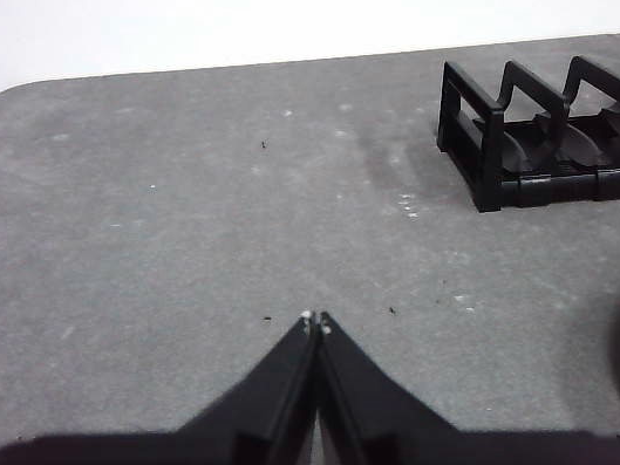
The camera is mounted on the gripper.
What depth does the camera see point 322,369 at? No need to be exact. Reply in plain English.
Looks like 11 centimetres.
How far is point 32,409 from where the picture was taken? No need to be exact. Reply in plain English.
Estimated at 27 centimetres.
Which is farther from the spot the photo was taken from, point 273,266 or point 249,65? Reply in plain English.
That's point 249,65.
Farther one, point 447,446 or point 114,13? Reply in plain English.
The farther one is point 114,13.
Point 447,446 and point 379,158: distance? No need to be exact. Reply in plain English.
~43 centimetres
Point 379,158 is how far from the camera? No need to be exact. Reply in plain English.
It's 48 centimetres away.
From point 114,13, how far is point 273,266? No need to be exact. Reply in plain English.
I'd say 51 centimetres.
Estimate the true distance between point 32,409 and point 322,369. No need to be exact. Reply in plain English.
It's about 22 centimetres.
